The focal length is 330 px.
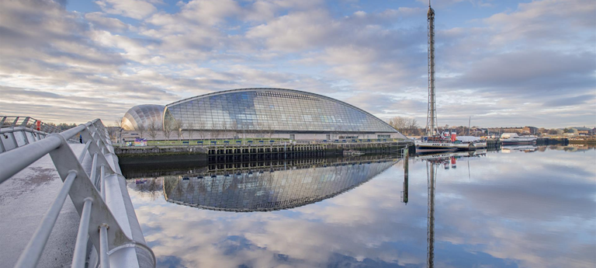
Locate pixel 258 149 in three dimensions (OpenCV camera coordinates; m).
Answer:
(-5.46, 2.12, 44.75)

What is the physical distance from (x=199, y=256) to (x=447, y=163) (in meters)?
35.9

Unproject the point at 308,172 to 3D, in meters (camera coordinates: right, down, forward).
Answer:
(1.01, 3.65, 31.44)

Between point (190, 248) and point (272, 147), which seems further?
point (272, 147)

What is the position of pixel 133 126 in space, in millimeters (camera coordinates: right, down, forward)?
(-31448, -1487, 62719)

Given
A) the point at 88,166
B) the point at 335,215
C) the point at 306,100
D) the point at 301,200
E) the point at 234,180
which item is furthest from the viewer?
the point at 306,100

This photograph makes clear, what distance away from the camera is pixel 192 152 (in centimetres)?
3806

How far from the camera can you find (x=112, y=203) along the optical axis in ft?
9.43

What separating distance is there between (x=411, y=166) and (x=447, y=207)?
2000 centimetres

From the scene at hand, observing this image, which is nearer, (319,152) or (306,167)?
(306,167)

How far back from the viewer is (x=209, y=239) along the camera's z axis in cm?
1151

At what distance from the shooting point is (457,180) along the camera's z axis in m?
25.8

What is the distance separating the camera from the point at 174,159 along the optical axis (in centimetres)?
3606

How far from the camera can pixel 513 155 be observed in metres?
52.8

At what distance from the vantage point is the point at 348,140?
2448 inches

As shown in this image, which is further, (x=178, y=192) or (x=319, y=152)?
(x=319, y=152)

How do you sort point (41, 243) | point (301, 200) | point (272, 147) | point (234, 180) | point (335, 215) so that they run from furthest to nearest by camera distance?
1. point (272, 147)
2. point (234, 180)
3. point (301, 200)
4. point (335, 215)
5. point (41, 243)

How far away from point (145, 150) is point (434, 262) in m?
33.3

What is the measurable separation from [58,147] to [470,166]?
40.1m

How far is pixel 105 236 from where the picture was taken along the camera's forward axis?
1.84 metres

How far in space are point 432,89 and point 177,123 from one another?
168 feet

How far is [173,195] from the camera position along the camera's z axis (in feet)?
63.2

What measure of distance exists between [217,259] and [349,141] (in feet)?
173
